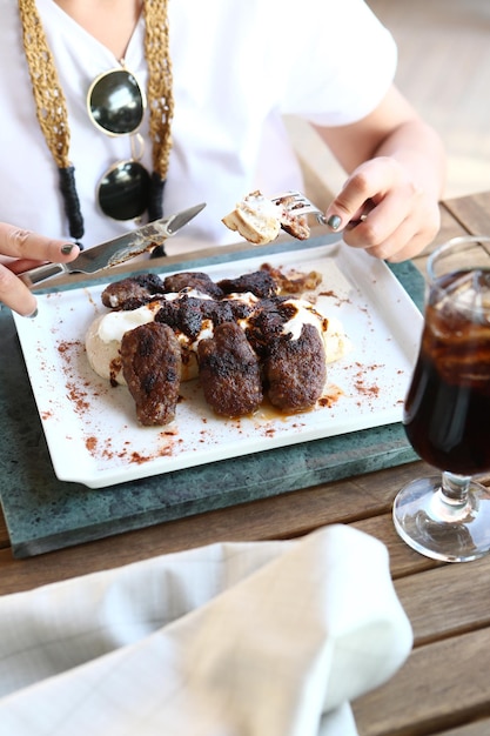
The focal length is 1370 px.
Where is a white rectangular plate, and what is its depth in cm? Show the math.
Position in the image: (195, 430)
Edge pixels: (40, 416), (421, 328)
Span in the image = √((421 − 40)² + (416 − 328)²) = 391 px
True span ≈ 28.4 cm
Distance from the camera = focal length × true span / span in the image = 1370 × 28.4 / 391 = 99.5 cm
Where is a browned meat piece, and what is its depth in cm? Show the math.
Position in the image: (152, 372)
Edge pixels: (148, 323), (158, 423)
Span in the image = √((158 − 148)² + (423 − 323)²) = 100 px
True span ≈ 7.1 cm
Distance from the camera = focal length × true span / span in the image = 1370 × 7.1 / 100 = 97.3 cm
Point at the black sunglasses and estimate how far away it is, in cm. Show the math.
Position in the image: (116, 121)
Edge pixels: (114, 69), (128, 219)
Span in the image = √((128 − 114)² + (219 − 69)²) = 151 px
True span ≈ 12.8 cm
Distance from the camera = focal length × true span / span in the image = 1370 × 12.8 / 151 = 116.1 cm
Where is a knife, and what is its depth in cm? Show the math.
Position in the image: (115, 249)
Edge pixels: (24, 282), (205, 205)
Span in the image = √((205 − 24)² + (282 − 205)²) = 197 px
True span ≈ 14.8 cm
Distance from the camera = focal length × true span / span in the image = 1370 × 14.8 / 197 = 102.9 cm
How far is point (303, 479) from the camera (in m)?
0.932
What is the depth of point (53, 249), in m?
0.988
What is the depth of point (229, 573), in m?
0.821
